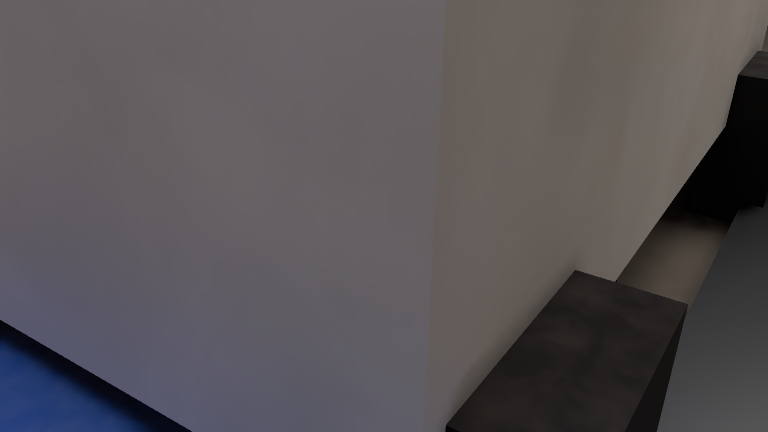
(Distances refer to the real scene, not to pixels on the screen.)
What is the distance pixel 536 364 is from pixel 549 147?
210mm

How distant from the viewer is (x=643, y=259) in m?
1.642

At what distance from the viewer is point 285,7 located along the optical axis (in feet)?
1.584

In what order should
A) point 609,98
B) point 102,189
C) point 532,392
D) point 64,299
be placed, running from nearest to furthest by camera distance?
point 532,392
point 102,189
point 609,98
point 64,299

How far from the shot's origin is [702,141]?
1.476 m

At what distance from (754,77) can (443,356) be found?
1466mm

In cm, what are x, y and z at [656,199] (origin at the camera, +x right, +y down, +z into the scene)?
(46.3, -2.8, 118.9)

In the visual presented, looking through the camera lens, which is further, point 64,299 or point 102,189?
point 64,299

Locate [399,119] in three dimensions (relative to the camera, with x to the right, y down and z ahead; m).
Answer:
(0.010, -0.064, 0.464)

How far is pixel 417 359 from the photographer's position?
53.5cm

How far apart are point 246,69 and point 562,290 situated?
45.6 centimetres

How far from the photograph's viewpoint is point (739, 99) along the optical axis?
1.709 m

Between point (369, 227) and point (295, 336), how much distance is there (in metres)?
0.150

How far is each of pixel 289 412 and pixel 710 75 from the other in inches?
42.64

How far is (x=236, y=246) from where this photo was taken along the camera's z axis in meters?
0.609

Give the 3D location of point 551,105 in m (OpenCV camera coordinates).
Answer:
(0.148, -0.097, 0.618)

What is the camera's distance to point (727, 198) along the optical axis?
1.809 meters

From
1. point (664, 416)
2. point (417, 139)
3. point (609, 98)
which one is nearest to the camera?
point (417, 139)

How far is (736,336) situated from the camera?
1.270 m

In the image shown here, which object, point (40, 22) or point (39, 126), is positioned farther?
point (39, 126)

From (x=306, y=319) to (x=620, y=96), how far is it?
18.21 inches

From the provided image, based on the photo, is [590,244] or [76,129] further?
[590,244]

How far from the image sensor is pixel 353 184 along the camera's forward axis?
50.7 cm
